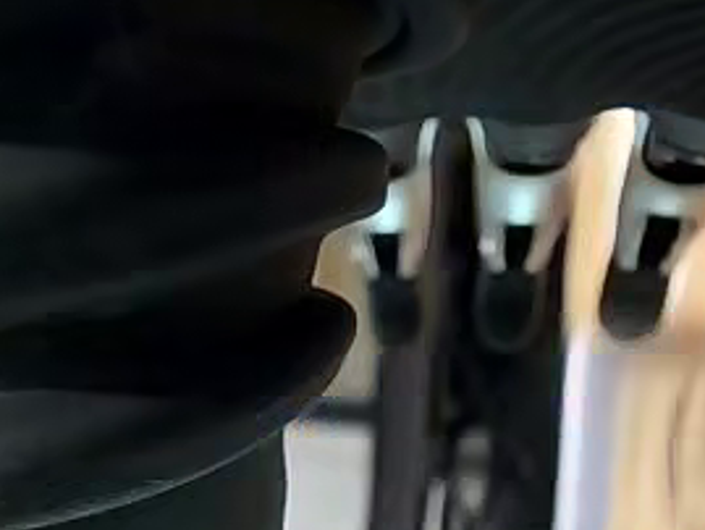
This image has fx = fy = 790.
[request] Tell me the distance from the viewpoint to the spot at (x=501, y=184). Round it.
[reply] about 15 cm
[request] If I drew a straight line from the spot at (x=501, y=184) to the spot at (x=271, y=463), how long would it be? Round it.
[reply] about 10 cm
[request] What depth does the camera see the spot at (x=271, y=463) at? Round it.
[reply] about 7 cm
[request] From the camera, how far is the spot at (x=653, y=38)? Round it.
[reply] about 8 cm
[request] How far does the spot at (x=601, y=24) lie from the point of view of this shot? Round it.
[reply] about 8 cm
